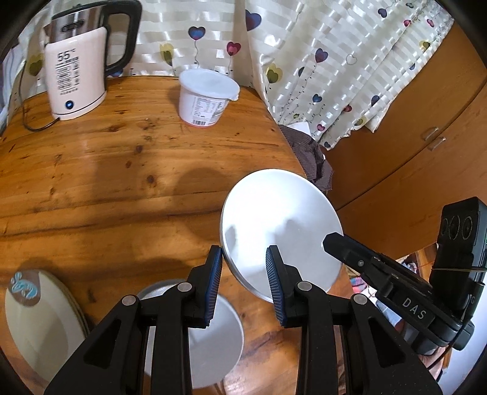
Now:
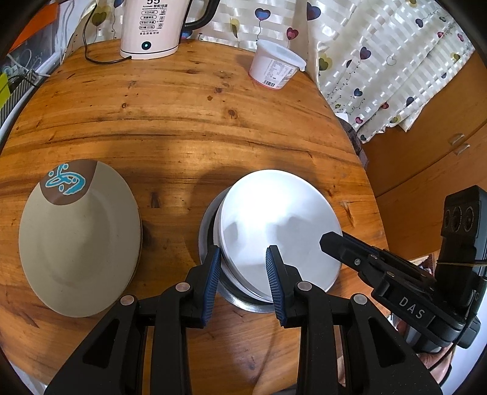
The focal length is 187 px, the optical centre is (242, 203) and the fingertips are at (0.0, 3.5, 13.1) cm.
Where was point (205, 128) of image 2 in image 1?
[123, 209]
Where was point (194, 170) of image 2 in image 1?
[117, 263]
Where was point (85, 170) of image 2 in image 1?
[33, 278]
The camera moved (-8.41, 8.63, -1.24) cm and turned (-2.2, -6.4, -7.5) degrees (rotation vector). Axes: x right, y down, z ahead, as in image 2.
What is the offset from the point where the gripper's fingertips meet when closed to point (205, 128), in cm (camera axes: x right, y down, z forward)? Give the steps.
Same point in image 1: (123, 209)
Lens distortion: too large to triangulate
Estimated depth ≈ 24.5 cm
Right of the camera ≈ -5.1 cm
Down from the camera ≈ -10.6 cm
Offset = (right, down, depth) − fingertips = (-5.1, -10.6, 24.5) − (0.0, 3.5, 13.1) = (-5.1, -14.1, 11.4) cm
Between the fingers? no
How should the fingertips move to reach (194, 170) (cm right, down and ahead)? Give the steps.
Same point in image 1: (117, 263)
Lens distortion: too large to triangulate
Estimated depth ≈ 21.5 cm
Right of the camera ≈ -5.7 cm
Down from the camera ≈ -3.9 cm
Offset = (right, down, depth) − fingertips = (-5.7, -3.9, 21.5) − (0.0, 3.5, 13.1) = (-5.7, -7.4, 8.4) cm
Between the fingers? no
